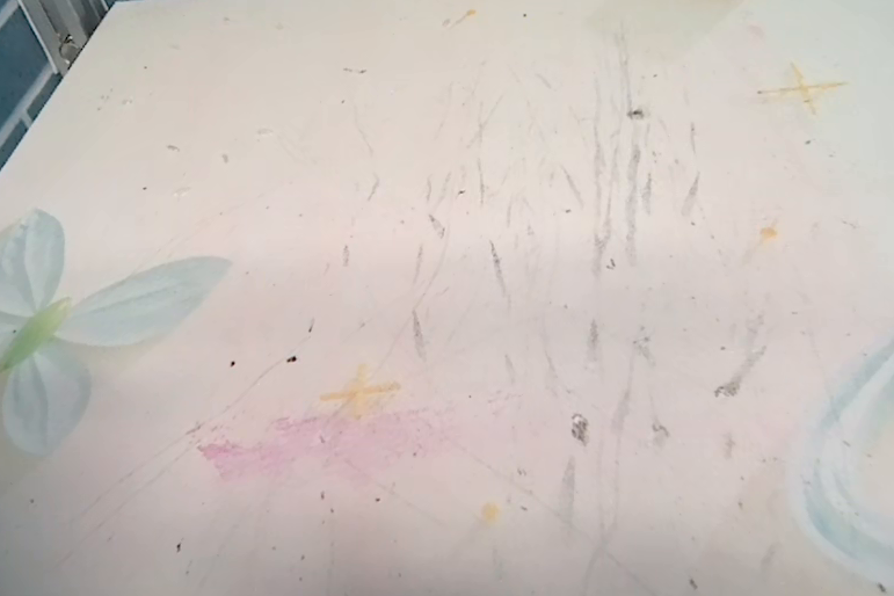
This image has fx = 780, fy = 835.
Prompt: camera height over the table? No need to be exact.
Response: 7 in

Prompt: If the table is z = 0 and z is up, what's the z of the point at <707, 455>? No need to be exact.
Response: 0 in

